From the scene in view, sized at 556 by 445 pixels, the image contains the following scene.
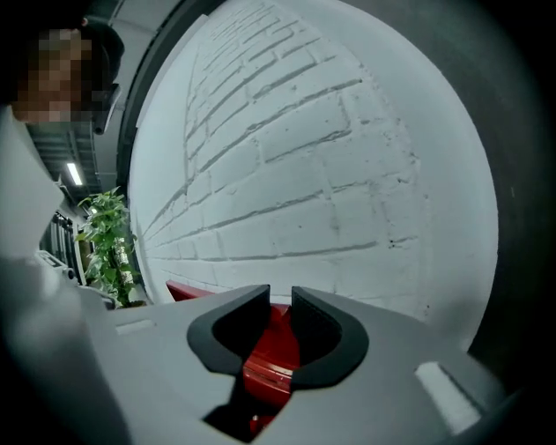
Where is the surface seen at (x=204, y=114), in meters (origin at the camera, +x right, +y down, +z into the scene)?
(-0.171, -0.253, 0.237)

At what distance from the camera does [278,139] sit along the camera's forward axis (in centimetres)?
15.7

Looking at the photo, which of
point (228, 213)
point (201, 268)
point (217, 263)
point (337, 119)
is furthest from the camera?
point (201, 268)

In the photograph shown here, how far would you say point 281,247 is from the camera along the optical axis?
17.1 centimetres

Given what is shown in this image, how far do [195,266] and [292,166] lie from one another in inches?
13.38

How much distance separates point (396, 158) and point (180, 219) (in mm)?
459

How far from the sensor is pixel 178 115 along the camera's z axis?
1.033 ft

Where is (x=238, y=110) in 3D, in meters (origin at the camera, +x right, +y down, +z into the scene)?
(-0.069, -0.195, 0.187)

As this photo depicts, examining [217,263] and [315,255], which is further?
[217,263]

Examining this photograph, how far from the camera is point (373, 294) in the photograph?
117 mm

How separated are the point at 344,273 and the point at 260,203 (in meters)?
0.137

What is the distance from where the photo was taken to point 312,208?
5.71 inches

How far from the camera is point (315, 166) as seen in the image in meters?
0.138

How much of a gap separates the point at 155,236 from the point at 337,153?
32.17 inches

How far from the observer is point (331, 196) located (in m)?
0.133

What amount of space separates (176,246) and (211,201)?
0.265 m

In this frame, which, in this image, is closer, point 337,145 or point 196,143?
point 337,145

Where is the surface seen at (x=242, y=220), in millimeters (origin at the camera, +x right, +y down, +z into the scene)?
(-54, -3, 201)

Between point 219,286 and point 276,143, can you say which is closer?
point 276,143

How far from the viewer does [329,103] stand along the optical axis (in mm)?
118

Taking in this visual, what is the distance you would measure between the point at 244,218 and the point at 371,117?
0.205 m

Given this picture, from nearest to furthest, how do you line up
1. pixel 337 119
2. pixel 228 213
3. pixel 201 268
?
pixel 337 119, pixel 228 213, pixel 201 268

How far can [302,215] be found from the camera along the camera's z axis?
152 millimetres
